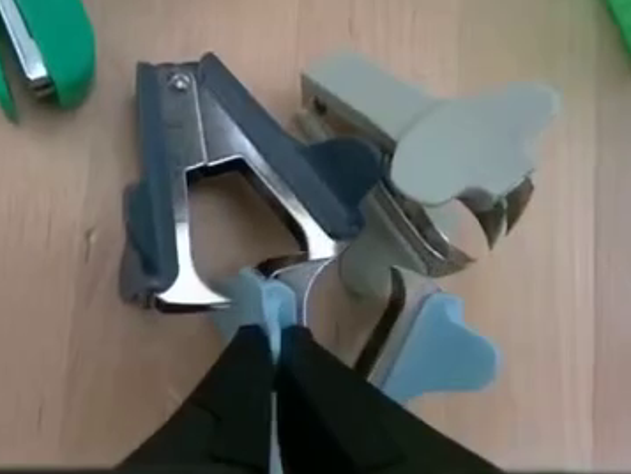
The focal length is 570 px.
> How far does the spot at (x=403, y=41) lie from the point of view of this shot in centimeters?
15.8 cm
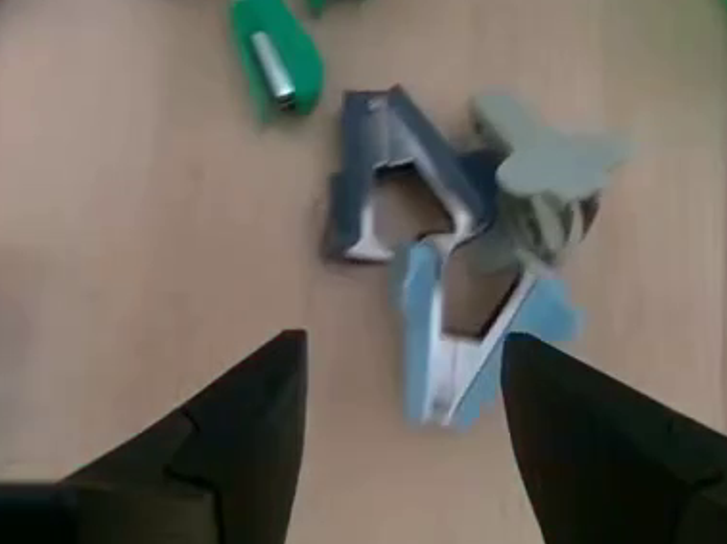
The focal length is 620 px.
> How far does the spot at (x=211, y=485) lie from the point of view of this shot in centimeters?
5.9 cm
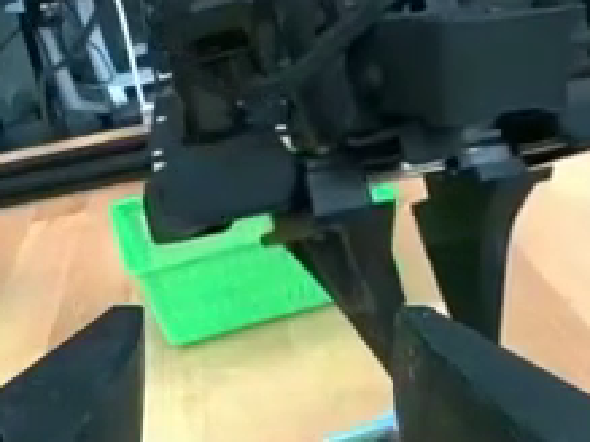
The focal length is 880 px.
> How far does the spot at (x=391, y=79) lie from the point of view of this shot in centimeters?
28.8 cm
